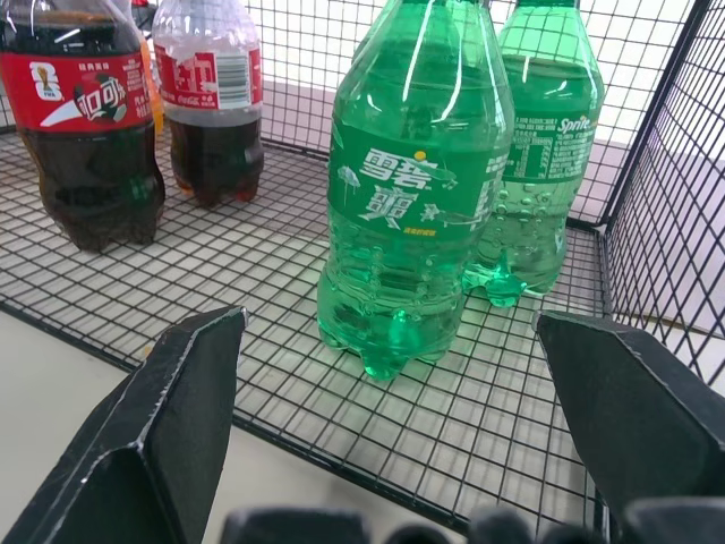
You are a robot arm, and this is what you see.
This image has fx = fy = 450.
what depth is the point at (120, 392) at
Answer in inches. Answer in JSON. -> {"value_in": 2.5}
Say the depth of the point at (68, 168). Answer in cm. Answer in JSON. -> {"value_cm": 22.2}
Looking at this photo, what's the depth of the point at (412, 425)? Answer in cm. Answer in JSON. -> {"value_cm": 18.3}
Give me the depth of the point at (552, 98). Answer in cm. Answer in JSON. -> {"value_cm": 18.9}
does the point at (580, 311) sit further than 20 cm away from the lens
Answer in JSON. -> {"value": true}
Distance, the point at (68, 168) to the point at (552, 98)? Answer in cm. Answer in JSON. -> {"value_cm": 23.2}
